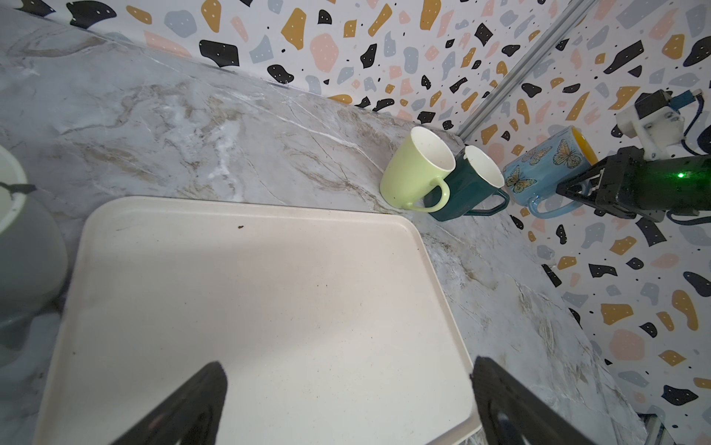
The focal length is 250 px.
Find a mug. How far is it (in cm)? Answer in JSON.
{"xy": [418, 169], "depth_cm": 34.9}
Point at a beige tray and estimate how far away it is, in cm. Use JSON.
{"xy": [304, 295], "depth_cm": 26.9}
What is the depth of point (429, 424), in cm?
26.3
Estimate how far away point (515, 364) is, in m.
0.371
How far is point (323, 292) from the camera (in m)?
0.281
